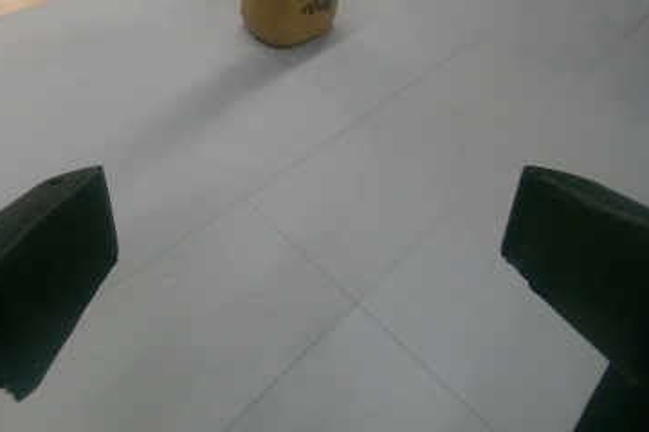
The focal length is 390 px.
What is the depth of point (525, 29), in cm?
37.9
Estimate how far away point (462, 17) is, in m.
0.386
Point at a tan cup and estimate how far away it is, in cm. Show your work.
Location: (285, 22)
Edges: (246, 23), (330, 23)
Span in pixels = 330 - 246 = 84 px
Physical span ≈ 7.3 cm
Distance from the camera = focal length * physical span / span in pixels = 390 * 7.3 / 84 = 33.9 cm
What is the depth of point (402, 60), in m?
0.339
